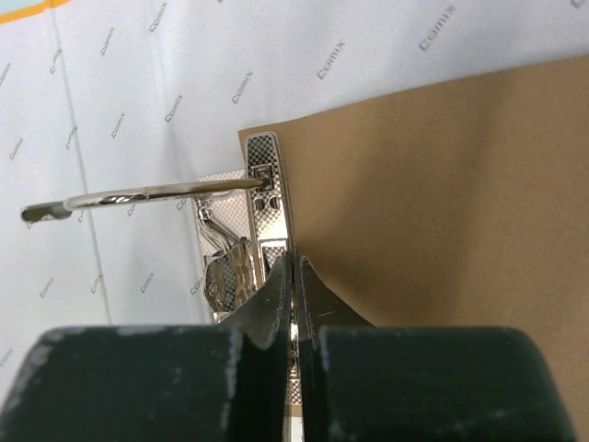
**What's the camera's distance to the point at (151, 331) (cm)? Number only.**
3.4

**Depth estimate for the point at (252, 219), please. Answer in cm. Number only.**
14.3

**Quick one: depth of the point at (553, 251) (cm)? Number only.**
10.9

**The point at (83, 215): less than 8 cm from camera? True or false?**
False.

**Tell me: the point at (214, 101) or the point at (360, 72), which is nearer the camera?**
point at (360, 72)

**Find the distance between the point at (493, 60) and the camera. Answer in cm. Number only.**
10.7

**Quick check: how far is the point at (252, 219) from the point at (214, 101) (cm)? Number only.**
5.0

